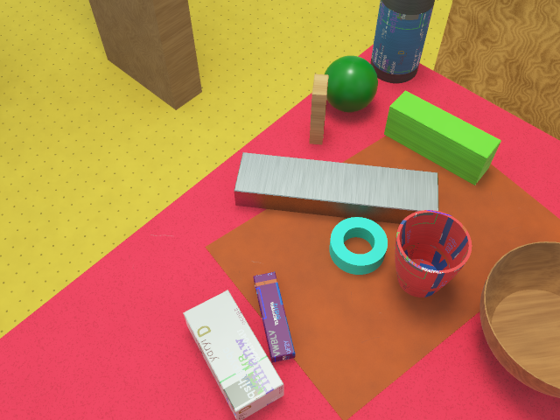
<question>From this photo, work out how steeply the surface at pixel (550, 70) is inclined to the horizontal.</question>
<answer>Roughly 90 degrees</answer>
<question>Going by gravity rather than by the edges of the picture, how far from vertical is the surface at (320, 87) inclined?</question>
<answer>Roughly 90 degrees</answer>
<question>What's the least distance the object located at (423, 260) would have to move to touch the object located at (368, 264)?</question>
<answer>Roughly 1.3 cm</answer>
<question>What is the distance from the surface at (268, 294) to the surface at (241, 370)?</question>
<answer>Roughly 8.7 cm</answer>
